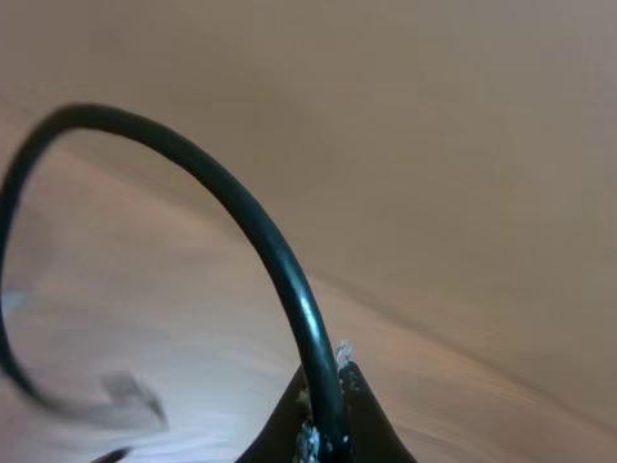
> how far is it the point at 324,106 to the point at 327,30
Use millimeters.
It's about 74 mm.
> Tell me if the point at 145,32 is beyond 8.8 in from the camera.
yes
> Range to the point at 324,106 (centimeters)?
About 40.1 cm from the camera.
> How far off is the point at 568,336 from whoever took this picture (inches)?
I'd say 23.5 in.
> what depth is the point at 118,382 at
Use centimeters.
The point at 118,382 sits about 46.0 cm away.
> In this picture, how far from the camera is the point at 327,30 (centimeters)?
Roughly 34.3 cm from the viewpoint.
